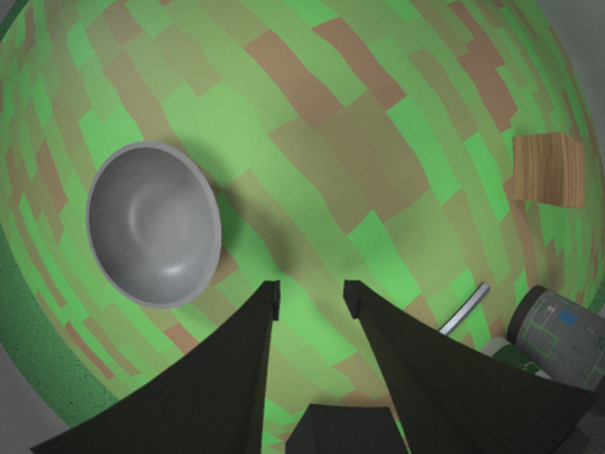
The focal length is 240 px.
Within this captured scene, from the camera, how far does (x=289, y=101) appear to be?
0.365 feet

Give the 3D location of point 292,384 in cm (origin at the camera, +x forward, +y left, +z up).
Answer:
(14.4, 0.7, -11.2)

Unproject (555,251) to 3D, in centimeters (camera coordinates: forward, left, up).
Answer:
(14.4, -25.7, -2.4)

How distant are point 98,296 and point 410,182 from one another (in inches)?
8.74

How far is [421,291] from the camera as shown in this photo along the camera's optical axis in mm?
136

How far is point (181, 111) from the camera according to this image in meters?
0.108

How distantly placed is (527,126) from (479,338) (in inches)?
7.17

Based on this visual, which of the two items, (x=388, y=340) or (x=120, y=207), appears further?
(x=120, y=207)

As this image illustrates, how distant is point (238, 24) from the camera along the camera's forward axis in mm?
99

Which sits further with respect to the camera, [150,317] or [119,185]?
[150,317]

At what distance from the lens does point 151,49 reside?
9.8cm

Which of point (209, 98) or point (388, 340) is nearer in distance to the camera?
point (388, 340)

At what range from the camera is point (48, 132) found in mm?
98

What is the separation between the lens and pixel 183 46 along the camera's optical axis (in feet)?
0.327

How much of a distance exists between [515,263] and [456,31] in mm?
185

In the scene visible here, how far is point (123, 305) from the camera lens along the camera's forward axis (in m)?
0.126

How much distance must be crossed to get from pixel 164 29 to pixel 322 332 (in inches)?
8.51
